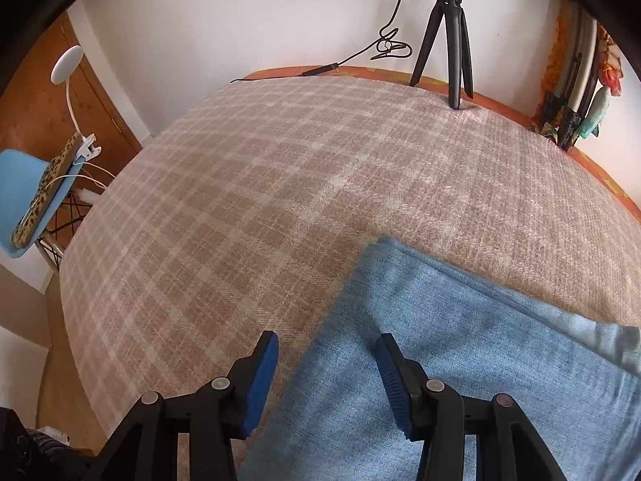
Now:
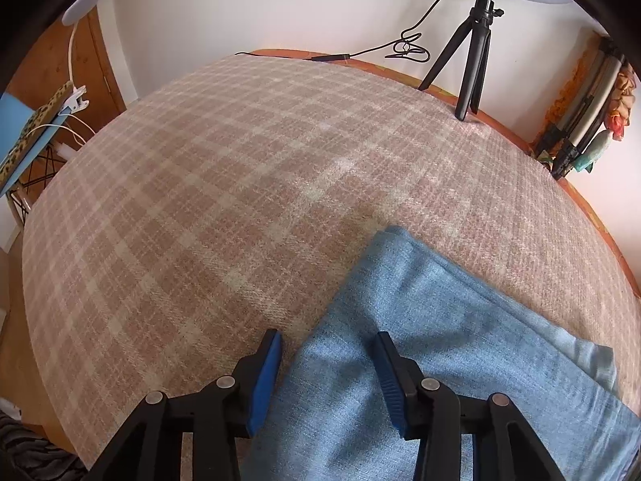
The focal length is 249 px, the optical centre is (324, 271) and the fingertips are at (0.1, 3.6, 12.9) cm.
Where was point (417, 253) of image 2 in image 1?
[407, 257]
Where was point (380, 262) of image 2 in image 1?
[370, 271]
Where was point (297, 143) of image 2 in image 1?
[293, 168]
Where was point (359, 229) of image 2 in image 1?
[354, 244]
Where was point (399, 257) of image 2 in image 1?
[389, 263]
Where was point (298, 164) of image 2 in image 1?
[294, 189]
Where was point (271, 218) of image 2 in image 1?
[274, 246]
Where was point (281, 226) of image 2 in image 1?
[283, 252]
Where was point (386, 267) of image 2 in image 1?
[376, 274]
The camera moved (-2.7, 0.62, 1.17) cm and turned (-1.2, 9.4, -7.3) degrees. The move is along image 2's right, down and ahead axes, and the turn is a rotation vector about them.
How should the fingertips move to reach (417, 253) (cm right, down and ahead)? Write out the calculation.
Same point in image 1: (407, 257)
Lens distortion: small
With the camera's turn undone = (407, 257) rotated by (1.2, -9.4, 7.3) degrees = (365, 260)
Shift in x = 365 − 417 = -52 px
Pixels from centre = 365 − 324 = 41 px
Depth = (focal length × move right − pixels from centre × move ahead) / shift = (249 × (-2.7) − 41 × 1.17) / (-52) = (-672.3 − 47.97) / (-52) = -720.27 / (-52) = 13.9 cm
Right of the camera ≈ 5.4 cm
Down from the camera ≈ -1.1 cm
From the fingertips = (right, down, depth) − fingertips = (5.4, -1.1, 13.9) − (0.1, 3.6, 12.9) = (5.3, -4.7, 1.0) cm
Would the fingertips close on that exact spot? no
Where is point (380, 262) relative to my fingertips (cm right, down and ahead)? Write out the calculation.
Same point in image 1: (370, 271)
Lens distortion: small
With the camera's turn undone = (370, 271) rotated by (1.2, -9.4, 7.3) degrees = (329, 269)
Shift in x = 329 − 380 = -51 px
Pixels from centre = 329 − 324 = 5 px
Depth = (focal length × move right − pixels from centre × move ahead) / shift = (249 × (-2.7) − 5 × 1.17) / (-51) = (-672.3 − 5.85) / (-51) = -678.15 / (-51) = 13.3 cm
Right of the camera = (x − centre x) × depth / focal length = (380 − 324) × 13.3 / 249 = 3.0 cm
Down from the camera = (y − centre y) × depth / focal length = (262 − 271) × 13.3 / 249 = -0.5 cm
From the fingertips = (right, down, depth) − fingertips = (3.0, -0.5, 13.3) − (0.1, 3.6, 12.9) = (2.9, -4.1, 0.4) cm
Would the fingertips close on that exact spot? no
